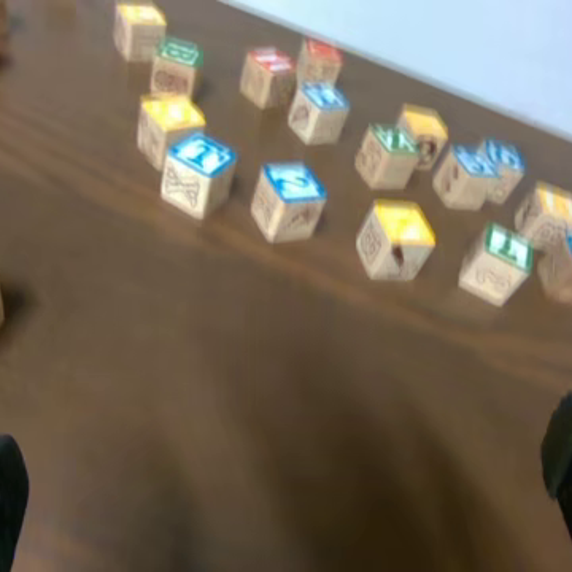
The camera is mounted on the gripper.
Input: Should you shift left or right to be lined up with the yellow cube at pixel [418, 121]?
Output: right
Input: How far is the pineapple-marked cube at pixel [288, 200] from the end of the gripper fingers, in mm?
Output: 197 mm
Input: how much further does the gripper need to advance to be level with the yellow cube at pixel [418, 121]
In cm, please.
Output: 32.8 cm
